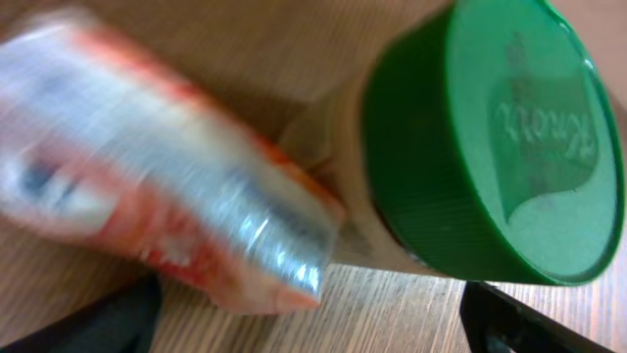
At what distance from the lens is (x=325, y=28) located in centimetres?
15.4

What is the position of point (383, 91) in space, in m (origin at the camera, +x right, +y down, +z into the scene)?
(0.016, -0.018, 0.068)

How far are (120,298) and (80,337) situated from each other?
13mm

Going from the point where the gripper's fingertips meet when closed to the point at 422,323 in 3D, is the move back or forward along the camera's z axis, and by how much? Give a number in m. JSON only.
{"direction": "forward", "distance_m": 0.054}

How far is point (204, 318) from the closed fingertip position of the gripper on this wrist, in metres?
0.039

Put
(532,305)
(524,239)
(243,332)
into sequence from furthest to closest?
1. (532,305)
2. (243,332)
3. (524,239)

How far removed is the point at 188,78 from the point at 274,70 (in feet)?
0.119

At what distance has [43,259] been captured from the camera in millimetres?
89

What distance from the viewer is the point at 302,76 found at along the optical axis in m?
0.142

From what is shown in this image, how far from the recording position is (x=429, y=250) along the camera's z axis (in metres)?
0.068

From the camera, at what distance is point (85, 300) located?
9.2 centimetres

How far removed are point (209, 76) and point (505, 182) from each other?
0.346 feet

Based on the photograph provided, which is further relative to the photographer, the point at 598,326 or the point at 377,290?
the point at 598,326

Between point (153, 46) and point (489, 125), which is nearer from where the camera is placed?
point (489, 125)

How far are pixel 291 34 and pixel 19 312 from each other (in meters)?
0.136

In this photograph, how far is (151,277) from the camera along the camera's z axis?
0.091m

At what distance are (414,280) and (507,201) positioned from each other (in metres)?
0.104

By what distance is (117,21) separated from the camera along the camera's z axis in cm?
11.0

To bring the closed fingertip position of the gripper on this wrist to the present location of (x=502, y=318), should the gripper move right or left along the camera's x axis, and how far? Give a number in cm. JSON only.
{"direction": "right", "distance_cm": 4.6}

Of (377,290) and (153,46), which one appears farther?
(377,290)

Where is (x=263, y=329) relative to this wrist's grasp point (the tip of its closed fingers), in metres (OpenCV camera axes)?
(-0.017, 0.020, 0.018)

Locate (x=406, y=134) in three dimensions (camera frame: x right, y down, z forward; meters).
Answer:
(0.019, -0.008, 0.063)

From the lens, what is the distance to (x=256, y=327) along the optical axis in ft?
0.368

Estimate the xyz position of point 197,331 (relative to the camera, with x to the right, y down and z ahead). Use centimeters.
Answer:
(-3.7, 5.1, 10.3)

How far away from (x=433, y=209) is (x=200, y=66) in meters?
0.101

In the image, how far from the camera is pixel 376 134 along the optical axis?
0.226 ft

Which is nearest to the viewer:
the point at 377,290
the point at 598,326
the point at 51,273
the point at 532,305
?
the point at 51,273
